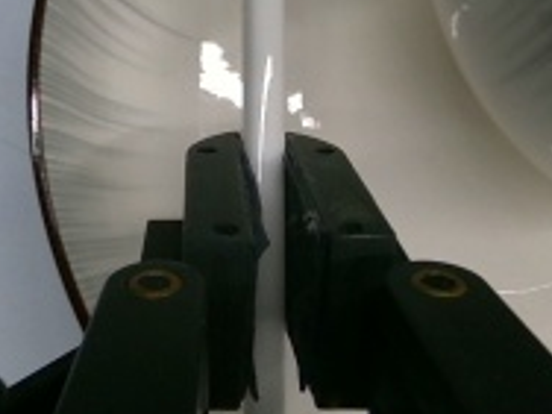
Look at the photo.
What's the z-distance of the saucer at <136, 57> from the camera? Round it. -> 12 cm
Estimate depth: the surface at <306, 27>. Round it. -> 13 cm
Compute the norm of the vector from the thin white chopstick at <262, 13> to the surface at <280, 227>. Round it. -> 3 cm
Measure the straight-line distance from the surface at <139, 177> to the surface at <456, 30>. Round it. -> 6 cm
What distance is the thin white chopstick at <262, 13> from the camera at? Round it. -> 10 cm
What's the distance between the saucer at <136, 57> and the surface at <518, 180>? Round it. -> 8 cm
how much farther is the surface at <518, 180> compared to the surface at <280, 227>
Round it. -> 4 cm
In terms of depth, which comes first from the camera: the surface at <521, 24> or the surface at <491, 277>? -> the surface at <521, 24>
